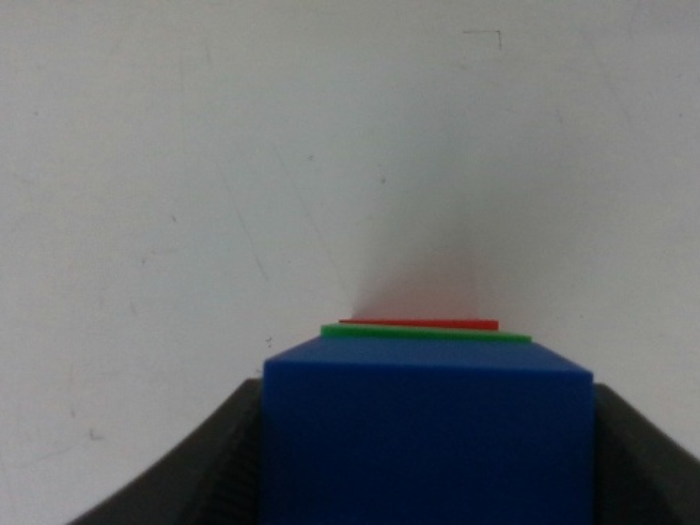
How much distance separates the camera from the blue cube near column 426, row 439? About 10.6 cm from the camera.
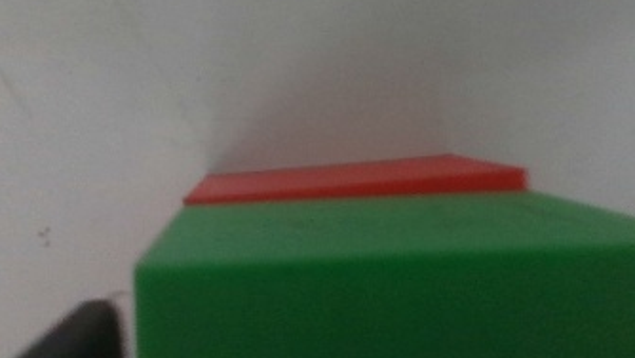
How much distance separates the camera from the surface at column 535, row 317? About 7.4 cm from the camera.
